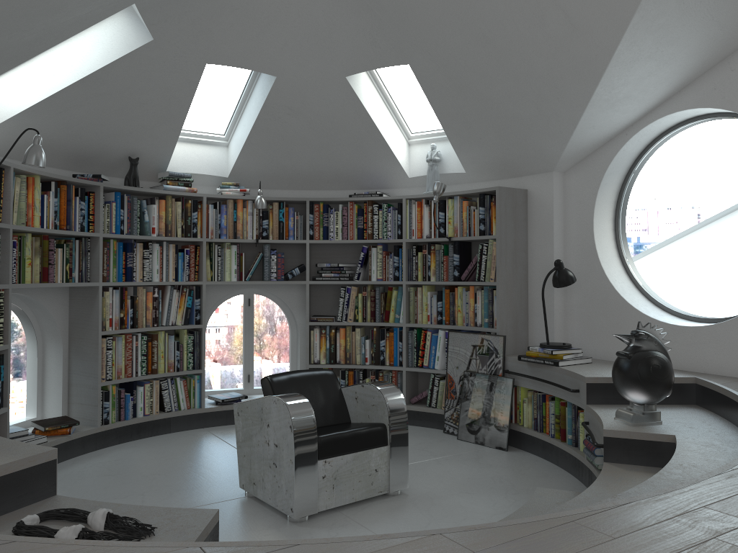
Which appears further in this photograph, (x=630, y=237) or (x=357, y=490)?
(x=630, y=237)

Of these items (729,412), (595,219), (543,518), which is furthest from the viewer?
(595,219)

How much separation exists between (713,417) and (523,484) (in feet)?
3.94

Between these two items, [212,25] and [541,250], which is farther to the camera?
[541,250]

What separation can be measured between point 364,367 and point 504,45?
306cm

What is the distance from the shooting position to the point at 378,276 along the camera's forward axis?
19.3ft

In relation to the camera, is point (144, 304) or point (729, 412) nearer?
point (729, 412)

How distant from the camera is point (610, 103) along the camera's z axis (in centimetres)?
432

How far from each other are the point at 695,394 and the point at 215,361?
94.1 ft

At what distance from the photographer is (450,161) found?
18.9ft

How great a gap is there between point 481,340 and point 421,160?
5.84ft

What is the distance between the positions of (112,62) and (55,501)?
2.96 meters

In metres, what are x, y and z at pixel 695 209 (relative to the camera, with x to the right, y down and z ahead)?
(16.52, -2.41, 32.35)

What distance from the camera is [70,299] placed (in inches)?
199

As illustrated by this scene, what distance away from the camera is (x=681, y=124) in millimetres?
4629

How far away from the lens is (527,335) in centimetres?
530

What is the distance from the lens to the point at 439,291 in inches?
221

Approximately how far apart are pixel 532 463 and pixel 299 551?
11.2ft

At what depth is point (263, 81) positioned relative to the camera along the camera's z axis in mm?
5300

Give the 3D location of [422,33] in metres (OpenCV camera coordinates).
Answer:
(0.37, -1.55, 4.42)

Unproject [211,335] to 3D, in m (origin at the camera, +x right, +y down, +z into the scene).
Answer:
(-7.58, 3.79, 30.76)

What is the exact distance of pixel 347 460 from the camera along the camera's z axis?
143 inches

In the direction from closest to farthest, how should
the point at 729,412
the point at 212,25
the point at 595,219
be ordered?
1. the point at 729,412
2. the point at 212,25
3. the point at 595,219
